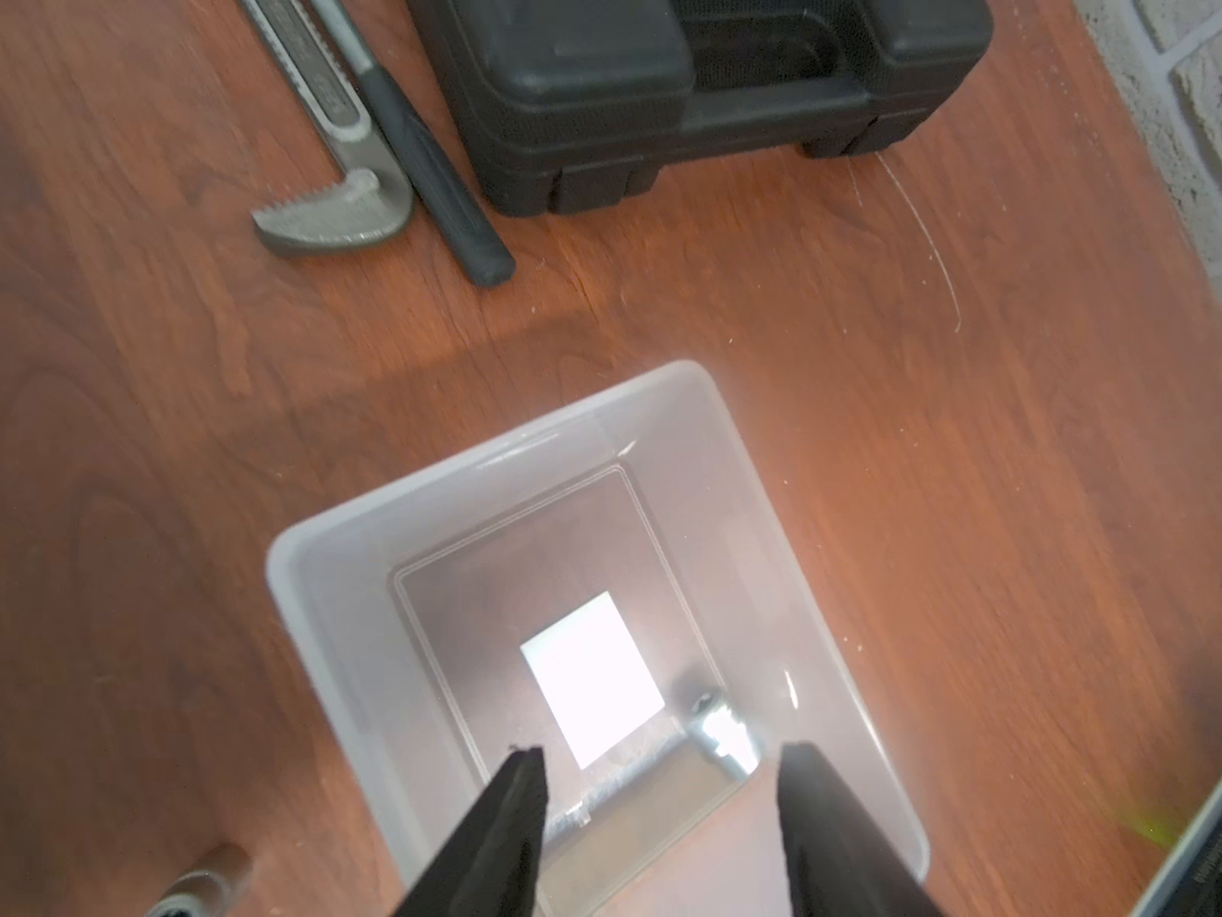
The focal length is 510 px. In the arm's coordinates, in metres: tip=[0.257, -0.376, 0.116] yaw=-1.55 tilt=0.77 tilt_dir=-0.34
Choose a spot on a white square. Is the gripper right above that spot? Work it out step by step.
White square: pixel (589, 675)
Spot straight below the gripper: (583, 683)
Error right in the picture ≈ 0.003 m
Error up in the picture ≈ 0.002 m
Picture right, in the arm's axes = (cos(yaw), sin(yaw)) = (cos(-1.55), sin(-1.55)) = (0.021, -1.000)
Picture up, in the arm's axes = (-sin(yaw), cos(yaw)) = (1.000, 0.021)
Move = error right · picture right + error up · picture up = 0.003 · (0.021, -1.000) + 0.002 · (1.000, 0.021) = (0.002, -0.003) m
Goal = tip + move = (0.257, -0.376) + (0.002, -0.003) = (0.259, -0.379) m
Distance to move = √(0.002² + (-0.003)²) = 0.004 m
Lined up (within 0.02 m)? 0.004 < 0.02, so yes
